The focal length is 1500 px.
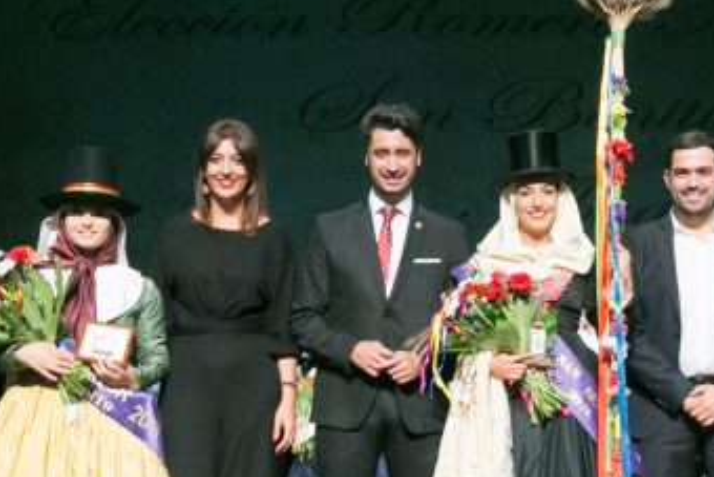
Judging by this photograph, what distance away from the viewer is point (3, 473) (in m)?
3.91

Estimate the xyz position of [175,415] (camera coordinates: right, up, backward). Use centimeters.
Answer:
(-48, -47, -404)

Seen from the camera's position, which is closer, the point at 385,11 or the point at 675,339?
the point at 675,339

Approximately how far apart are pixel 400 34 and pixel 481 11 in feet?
1.39

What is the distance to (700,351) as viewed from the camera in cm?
397

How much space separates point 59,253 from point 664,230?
5.42ft

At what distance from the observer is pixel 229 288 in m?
4.07

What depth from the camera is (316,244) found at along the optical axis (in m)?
4.14

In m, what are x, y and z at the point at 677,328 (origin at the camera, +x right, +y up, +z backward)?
(0.86, -0.24, -3.98)

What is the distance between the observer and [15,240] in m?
7.48

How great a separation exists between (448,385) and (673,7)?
13.1ft

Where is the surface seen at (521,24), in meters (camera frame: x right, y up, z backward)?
(0.82, 1.07, -7.50)

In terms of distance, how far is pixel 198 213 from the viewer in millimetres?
4184

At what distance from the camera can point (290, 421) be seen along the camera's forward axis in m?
4.07

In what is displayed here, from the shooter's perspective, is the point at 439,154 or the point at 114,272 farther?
the point at 439,154

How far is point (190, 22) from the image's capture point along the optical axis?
762 centimetres

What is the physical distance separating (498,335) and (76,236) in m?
1.18

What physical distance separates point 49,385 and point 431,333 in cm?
101

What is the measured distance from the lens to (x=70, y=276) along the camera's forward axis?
412cm

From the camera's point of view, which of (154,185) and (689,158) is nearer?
(689,158)

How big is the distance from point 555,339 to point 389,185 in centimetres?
64
